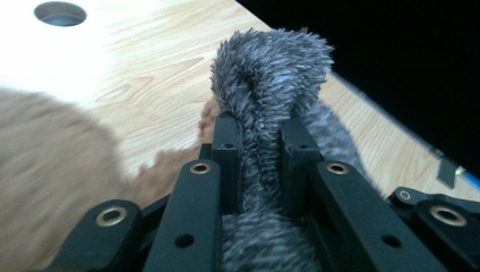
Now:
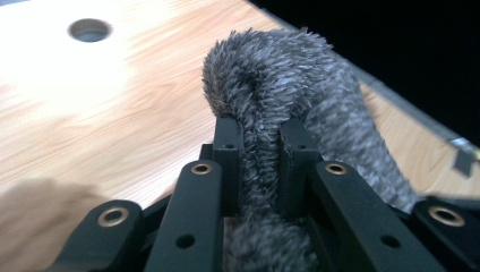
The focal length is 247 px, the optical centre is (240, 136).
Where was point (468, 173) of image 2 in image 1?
[452, 184]
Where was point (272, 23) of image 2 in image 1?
[262, 23]
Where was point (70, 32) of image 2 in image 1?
[38, 14]
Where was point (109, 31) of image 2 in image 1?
[83, 17]
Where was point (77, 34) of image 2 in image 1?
[46, 18]
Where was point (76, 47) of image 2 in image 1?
[44, 30]
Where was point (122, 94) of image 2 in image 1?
[94, 84]
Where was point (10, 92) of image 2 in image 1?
out of view
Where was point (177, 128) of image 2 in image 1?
[154, 124]
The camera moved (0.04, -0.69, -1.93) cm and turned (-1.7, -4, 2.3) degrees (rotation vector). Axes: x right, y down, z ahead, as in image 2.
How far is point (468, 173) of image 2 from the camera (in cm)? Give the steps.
In image 1: (452, 184)
Lens distortion: small
Without the rotation = (452, 184) rotated by (1.7, 4, -2.3) degrees = (484, 170)
Disparity in x = 484 − 468 = 16 px
Pixels from centre = 484 − 240 = 244 px
Depth = (focal length × move right − pixels from centre × move ahead) ÷ disparity = (247 × 0.04 − 244 × (-1.93)) ÷ 16 = (9.88 − (-470.92)) ÷ 16 = 480.8 ÷ 16 = 30.1 cm
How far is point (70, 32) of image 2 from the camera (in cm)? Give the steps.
In image 1: (38, 14)
Lens distortion: small
Without the rotation = (38, 14) rotated by (1.7, 4, -2.3) degrees = (58, 19)
Disparity in y = 19 − 32 = -13 px
Pixels from centre = 19 − 136 = -117 px
Depth = (focal length × move down − pixels from centre × move ahead) ÷ disparity = (247 × (-0.69) − (-117) × (-1.93)) ÷ (-13) = (-170.43 − 225.81) ÷ (-13) = -396.24 ÷ (-13) = 30.5 cm
